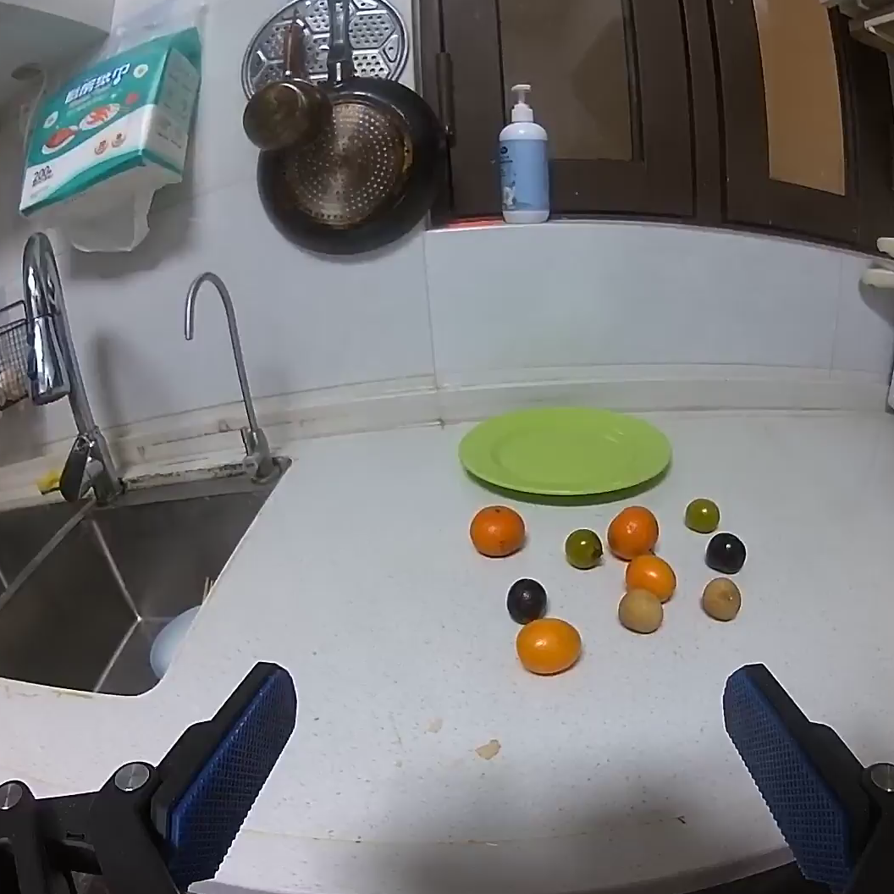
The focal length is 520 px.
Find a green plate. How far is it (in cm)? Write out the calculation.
Location: (565, 451)
Edge pixels: (458, 455), (672, 455)
Apparent size = 672 - 458 = 214 px
Real size ~ 21.7 cm
Depth = focal length * real size / apparent size = 520 * 21.7 / 214 = 52.7 cm
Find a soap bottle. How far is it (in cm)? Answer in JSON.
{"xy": [525, 162], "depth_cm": 51.5}
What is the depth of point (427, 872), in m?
0.193
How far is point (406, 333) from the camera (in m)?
0.615
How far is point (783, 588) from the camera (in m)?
0.348
